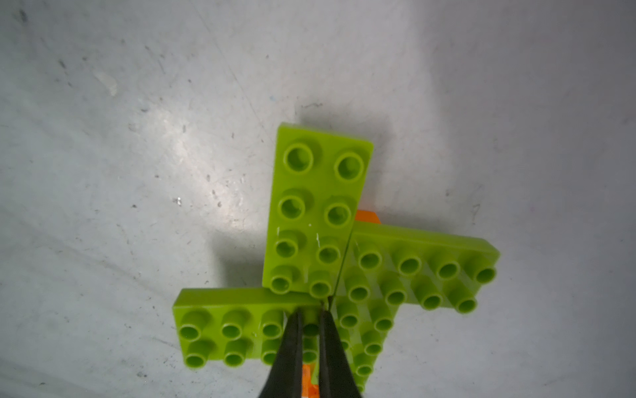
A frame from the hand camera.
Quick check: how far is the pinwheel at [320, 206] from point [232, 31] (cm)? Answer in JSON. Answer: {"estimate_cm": 6.4}
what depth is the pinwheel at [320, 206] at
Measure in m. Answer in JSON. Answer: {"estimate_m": 0.078}
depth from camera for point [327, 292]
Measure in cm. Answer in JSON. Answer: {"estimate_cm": 8.7}
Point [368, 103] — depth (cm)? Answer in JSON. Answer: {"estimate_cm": 8.7}
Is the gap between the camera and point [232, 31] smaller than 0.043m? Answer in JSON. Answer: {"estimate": false}
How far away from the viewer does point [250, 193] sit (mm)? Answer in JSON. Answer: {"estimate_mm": 100}
